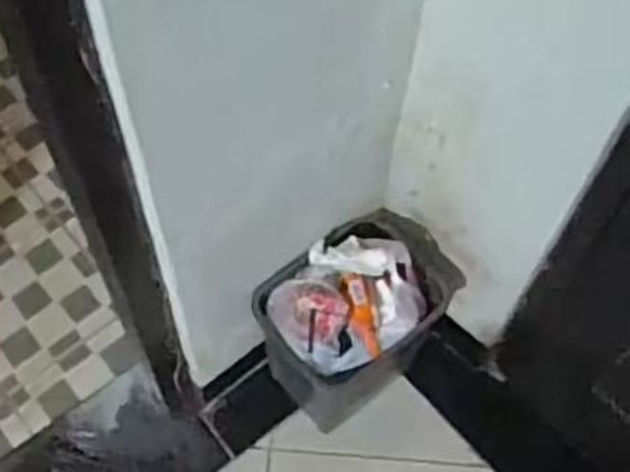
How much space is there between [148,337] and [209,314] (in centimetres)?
8.3

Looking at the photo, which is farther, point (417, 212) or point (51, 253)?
point (51, 253)

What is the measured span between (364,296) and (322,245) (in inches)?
3.79

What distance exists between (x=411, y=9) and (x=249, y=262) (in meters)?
0.374

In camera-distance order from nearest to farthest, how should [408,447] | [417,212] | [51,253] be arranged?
1. [417,212]
2. [408,447]
3. [51,253]

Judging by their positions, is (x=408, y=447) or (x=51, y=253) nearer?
(x=408, y=447)

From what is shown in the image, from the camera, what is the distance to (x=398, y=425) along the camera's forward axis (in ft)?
4.241

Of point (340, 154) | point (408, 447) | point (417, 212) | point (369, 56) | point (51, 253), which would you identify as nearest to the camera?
point (369, 56)

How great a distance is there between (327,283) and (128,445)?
17.80 inches

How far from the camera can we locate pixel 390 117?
1021 mm

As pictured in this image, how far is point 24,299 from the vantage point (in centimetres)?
141.7

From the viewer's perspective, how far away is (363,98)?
0.950 metres

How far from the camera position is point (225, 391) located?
130.9 cm

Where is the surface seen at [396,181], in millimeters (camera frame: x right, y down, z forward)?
(110, -74, 1130)

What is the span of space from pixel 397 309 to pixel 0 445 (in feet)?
2.263

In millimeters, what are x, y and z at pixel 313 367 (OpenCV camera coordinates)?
(-2, 173, 1087)

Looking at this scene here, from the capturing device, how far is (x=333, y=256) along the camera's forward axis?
110.3 cm

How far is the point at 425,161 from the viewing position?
106.4cm

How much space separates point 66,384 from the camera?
1.338m

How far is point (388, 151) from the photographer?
1.098 meters

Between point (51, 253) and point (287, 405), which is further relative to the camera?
point (51, 253)

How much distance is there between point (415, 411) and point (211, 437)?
0.323 meters

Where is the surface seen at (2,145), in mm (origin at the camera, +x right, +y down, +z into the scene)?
(-607, -175, 1578)
